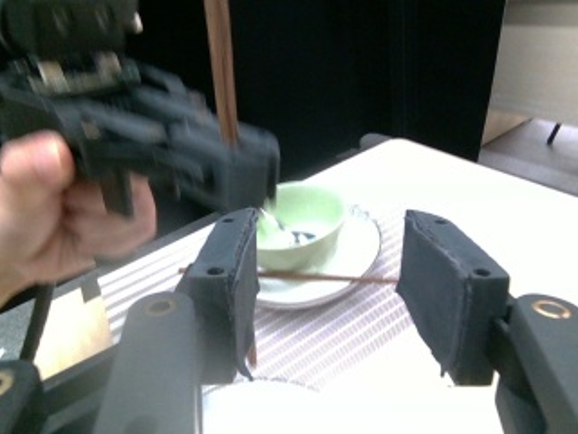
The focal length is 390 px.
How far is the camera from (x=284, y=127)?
5.133 feet

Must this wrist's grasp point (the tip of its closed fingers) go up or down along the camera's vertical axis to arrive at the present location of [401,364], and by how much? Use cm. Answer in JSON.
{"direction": "down", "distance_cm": 11.7}

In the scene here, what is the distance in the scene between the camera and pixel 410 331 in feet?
1.150

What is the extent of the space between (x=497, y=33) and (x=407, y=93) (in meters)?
0.438

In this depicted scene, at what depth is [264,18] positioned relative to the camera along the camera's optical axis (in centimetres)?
132.7

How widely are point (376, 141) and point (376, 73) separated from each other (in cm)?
31.4

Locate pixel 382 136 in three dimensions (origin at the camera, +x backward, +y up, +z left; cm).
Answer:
(-185.5, 38.2, -44.3)

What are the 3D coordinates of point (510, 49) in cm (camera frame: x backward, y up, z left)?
(-151.5, 65.8, -87.1)

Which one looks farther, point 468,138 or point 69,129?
point 468,138

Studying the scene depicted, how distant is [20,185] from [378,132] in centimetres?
180.9

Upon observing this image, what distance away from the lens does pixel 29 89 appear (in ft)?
0.560

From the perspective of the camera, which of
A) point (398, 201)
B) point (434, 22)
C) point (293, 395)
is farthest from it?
point (434, 22)

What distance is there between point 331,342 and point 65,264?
23.0cm

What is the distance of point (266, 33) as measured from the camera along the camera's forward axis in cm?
135.2

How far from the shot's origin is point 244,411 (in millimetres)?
291

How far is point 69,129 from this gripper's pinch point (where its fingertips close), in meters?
0.107

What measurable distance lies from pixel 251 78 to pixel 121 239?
1.286m

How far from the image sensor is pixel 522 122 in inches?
79.46

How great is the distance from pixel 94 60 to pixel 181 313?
17.1 cm

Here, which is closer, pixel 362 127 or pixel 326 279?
pixel 326 279

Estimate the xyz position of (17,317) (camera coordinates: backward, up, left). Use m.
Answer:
(-1.425, -0.362, 0.981)

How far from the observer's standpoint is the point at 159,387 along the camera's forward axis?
52mm

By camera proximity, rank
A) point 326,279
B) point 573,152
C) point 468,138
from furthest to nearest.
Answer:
point 573,152 > point 468,138 > point 326,279

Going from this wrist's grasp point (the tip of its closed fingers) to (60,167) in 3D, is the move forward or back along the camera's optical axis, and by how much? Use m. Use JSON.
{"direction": "forward", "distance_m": 0.045}

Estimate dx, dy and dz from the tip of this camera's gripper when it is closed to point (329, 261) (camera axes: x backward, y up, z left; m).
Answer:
(-0.302, -0.041, -0.032)

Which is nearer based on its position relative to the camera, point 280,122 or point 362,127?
point 280,122

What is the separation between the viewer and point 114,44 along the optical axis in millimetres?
193
